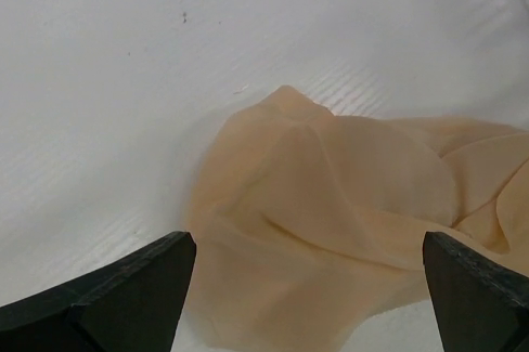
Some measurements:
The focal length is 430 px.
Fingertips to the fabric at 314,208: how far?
3.1 inches
